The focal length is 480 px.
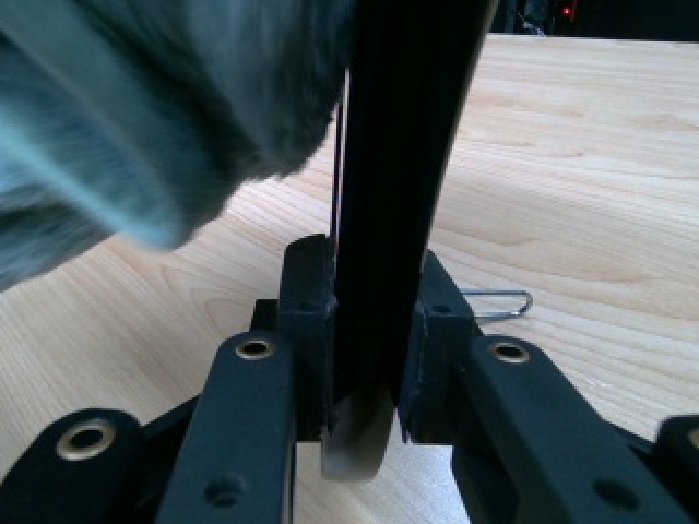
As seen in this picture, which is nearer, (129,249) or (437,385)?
(437,385)

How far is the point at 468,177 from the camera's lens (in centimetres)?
29.9

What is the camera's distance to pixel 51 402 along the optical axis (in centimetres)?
19.4

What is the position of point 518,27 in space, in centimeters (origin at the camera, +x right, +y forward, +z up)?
(59.1, 170.5, 82.5)

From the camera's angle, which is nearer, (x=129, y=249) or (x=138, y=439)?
(x=138, y=439)

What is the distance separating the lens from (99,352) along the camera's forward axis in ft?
0.707

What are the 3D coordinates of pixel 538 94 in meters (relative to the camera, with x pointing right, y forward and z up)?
(0.148, 0.384, 0.132)

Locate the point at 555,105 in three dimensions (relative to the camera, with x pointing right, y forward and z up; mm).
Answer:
(154, 366, 117)

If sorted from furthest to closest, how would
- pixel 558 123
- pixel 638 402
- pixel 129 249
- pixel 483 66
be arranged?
pixel 483 66, pixel 558 123, pixel 129 249, pixel 638 402

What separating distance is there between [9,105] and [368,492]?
0.468ft

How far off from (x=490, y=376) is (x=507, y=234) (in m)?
0.192

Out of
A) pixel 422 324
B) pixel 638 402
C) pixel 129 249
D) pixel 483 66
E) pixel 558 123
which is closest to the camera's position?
pixel 422 324

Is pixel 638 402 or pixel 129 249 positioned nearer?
pixel 638 402

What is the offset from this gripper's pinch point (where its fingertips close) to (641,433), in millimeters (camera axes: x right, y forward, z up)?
(93, 46, -47)

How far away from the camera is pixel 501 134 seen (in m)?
0.339

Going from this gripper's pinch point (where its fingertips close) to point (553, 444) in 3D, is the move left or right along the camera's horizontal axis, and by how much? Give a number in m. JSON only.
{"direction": "right", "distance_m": 0.024}

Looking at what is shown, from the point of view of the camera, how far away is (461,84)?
0.063 meters

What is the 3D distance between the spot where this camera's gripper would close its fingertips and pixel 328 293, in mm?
27

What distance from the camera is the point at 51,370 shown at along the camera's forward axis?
8.24 inches

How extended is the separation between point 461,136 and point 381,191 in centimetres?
29.3

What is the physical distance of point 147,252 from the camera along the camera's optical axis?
0.276 metres

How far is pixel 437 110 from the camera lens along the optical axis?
6.5 centimetres

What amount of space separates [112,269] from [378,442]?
22.3 cm

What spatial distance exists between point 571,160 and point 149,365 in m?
0.268

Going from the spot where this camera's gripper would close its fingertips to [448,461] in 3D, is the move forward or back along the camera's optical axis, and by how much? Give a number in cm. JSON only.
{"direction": "forward", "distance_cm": 4.6}

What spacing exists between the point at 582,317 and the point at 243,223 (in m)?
0.188

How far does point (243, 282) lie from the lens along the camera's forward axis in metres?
0.244
